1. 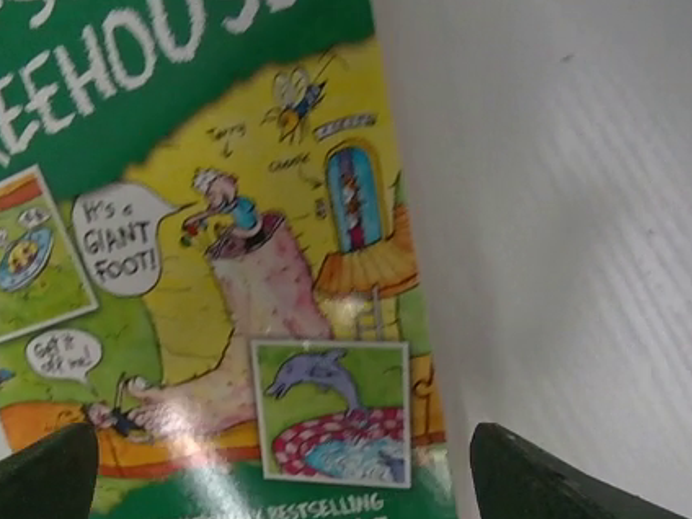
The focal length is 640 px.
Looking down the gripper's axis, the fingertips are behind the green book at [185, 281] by 0.032 meters.
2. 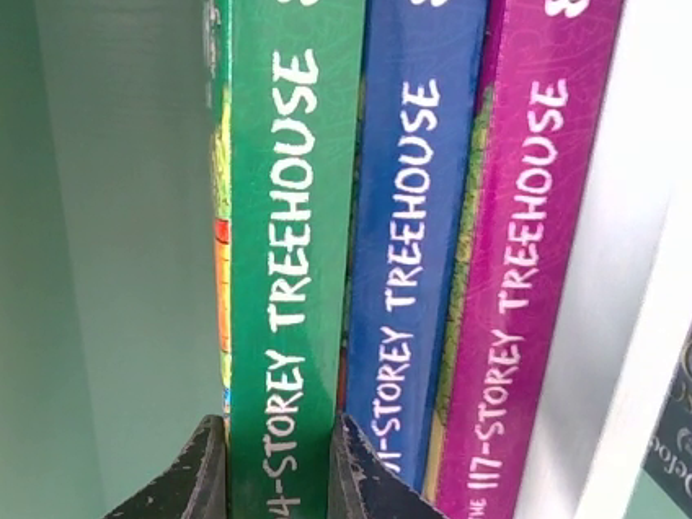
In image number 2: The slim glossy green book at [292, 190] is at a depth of 0.109 meters.
